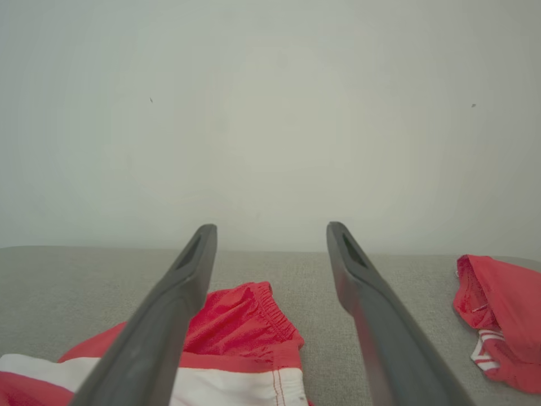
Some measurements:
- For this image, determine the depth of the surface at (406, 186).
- About 519 millimetres
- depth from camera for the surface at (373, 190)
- About 534 millimetres
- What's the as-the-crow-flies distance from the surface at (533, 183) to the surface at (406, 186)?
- About 219 millimetres
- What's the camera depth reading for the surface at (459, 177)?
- About 495 millimetres
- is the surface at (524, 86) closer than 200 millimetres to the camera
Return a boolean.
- False
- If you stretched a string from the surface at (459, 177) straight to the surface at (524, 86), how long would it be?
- About 169 millimetres
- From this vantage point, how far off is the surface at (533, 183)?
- About 469 millimetres
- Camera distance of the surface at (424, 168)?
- About 504 millimetres
